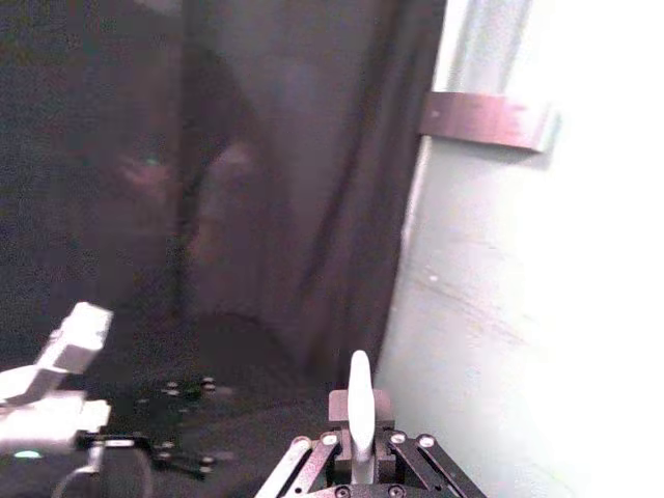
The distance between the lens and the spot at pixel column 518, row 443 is 74.8 centimeters.
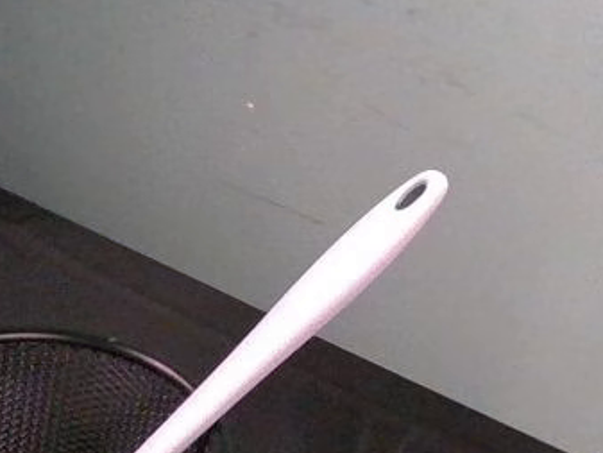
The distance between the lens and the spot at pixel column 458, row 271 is 71.8 centimeters.
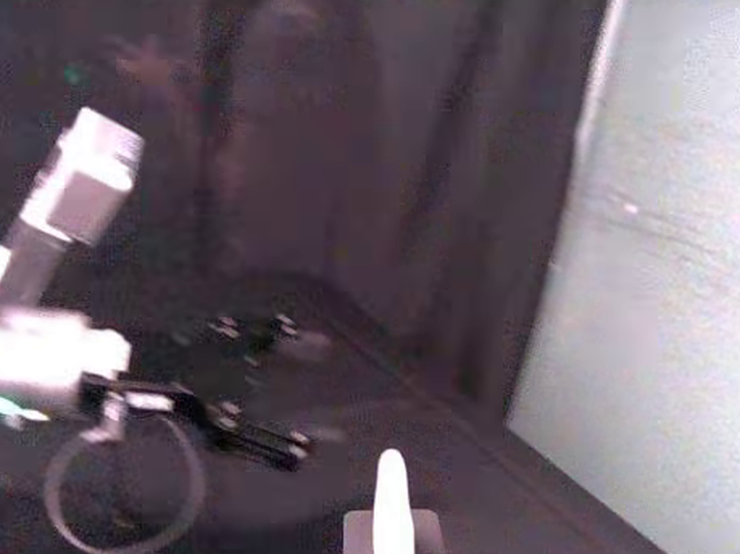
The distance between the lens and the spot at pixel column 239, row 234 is 84.7 centimeters.
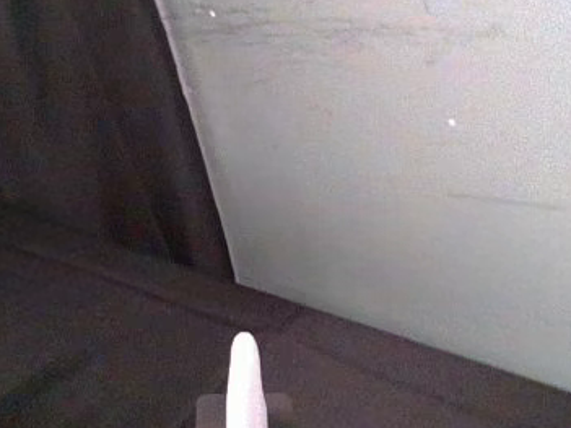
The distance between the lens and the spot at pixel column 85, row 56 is 88.3 centimeters.
